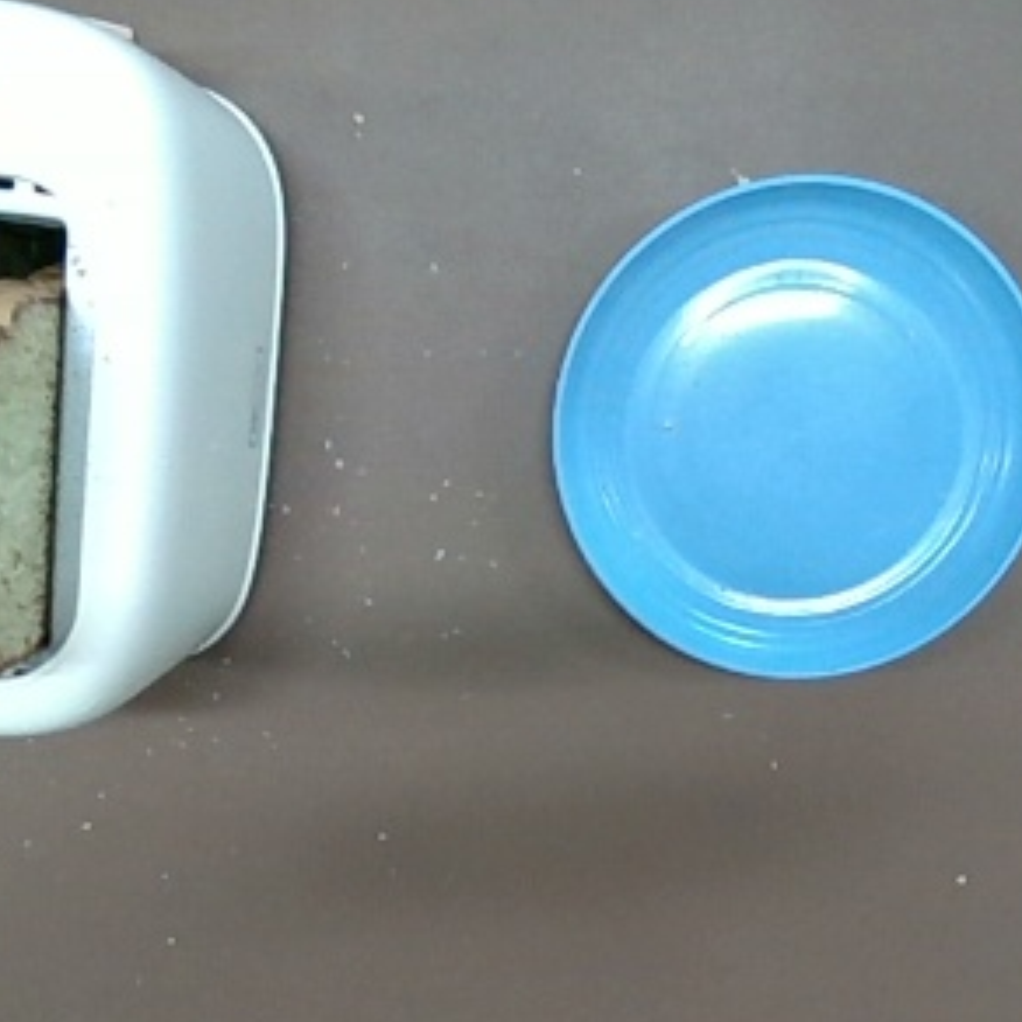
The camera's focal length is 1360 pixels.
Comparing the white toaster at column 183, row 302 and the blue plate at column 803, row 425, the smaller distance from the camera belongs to the white toaster.
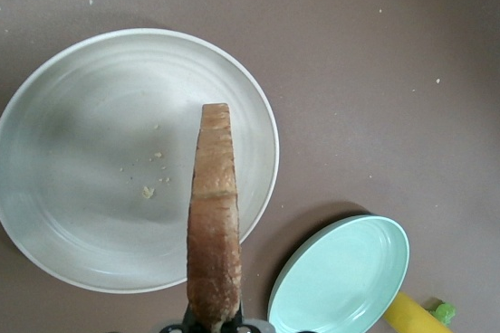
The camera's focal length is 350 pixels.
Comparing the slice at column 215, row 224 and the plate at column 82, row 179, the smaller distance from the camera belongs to the slice.
